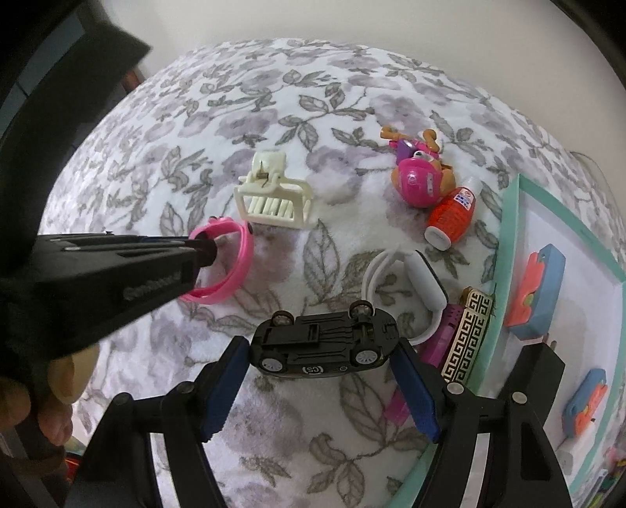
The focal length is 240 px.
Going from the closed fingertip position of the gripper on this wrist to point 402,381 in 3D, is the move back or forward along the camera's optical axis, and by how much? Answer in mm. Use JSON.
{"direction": "back", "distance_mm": 34}

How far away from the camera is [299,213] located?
156 mm

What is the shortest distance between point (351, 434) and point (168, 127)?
1.332 feet

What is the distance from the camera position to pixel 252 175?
139 mm

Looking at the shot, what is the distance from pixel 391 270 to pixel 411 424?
0.342 feet

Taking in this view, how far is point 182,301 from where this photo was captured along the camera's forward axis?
0.16 meters

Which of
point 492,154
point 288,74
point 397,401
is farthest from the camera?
point 288,74

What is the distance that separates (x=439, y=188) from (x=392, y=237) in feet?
0.16

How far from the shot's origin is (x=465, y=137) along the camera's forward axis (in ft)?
0.61

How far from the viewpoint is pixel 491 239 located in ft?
0.51

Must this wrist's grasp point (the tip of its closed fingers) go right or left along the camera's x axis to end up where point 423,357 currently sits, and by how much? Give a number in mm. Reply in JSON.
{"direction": "right", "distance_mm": 61}

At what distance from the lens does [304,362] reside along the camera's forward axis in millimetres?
105

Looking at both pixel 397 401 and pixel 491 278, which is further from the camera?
pixel 491 278

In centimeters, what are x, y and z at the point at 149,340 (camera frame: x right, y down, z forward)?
(-13.7, 5.3, 15.7)

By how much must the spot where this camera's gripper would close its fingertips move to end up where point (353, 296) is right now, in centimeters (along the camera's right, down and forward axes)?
(2.2, -2.2, 2.4)

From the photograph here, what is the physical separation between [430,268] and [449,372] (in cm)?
6.4

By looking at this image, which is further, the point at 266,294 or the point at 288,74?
the point at 288,74

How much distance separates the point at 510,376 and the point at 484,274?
0.08 m

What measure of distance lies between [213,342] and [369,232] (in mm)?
134

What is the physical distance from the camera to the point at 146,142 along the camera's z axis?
0.24 metres

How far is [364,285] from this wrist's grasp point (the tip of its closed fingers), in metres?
0.04

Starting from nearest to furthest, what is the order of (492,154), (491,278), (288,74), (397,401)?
(397,401) < (491,278) < (492,154) < (288,74)

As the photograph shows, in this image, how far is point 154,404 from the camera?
6.2 cm

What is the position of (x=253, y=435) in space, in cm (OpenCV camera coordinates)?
(-4.3, 10.8, 13.1)

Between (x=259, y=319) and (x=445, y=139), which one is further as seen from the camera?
(x=445, y=139)

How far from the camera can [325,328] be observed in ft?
0.38

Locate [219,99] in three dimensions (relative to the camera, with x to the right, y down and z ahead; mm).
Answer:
(-135, -243, 246)
